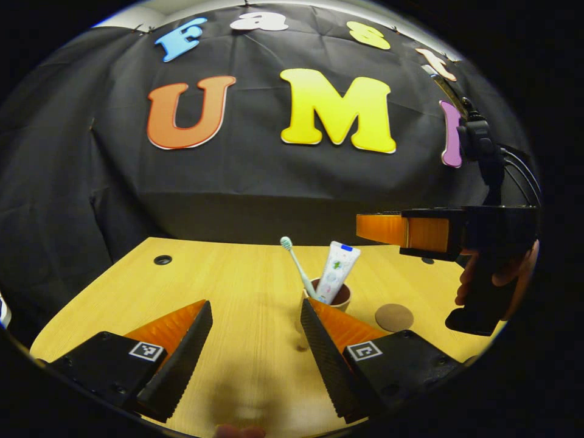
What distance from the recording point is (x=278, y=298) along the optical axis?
34.5cm

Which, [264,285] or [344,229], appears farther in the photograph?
[344,229]

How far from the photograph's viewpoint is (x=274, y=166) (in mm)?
502

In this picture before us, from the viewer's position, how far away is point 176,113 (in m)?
0.418

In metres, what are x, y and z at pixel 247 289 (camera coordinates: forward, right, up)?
(0.360, -0.086, -0.162)

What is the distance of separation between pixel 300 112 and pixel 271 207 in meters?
0.313

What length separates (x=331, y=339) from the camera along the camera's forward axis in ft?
0.289

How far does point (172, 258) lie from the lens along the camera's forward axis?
0.422 m

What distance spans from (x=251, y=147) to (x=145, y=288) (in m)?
0.469

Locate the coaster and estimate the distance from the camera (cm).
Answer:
(393, 317), 29.6 cm

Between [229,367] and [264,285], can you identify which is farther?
[264,285]

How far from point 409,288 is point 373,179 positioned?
0.351 meters

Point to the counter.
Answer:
[238,286]

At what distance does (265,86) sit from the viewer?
1.422 ft

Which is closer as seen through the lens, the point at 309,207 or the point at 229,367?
the point at 229,367

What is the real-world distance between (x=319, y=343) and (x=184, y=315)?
0.090 meters

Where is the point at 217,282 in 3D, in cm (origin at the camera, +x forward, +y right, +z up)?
(36.7, -15.3, -15.3)

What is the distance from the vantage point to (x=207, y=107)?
0.430 meters

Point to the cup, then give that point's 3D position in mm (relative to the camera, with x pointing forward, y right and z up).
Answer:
(340, 298), at (268, 79, -136)

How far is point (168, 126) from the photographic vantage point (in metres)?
0.425
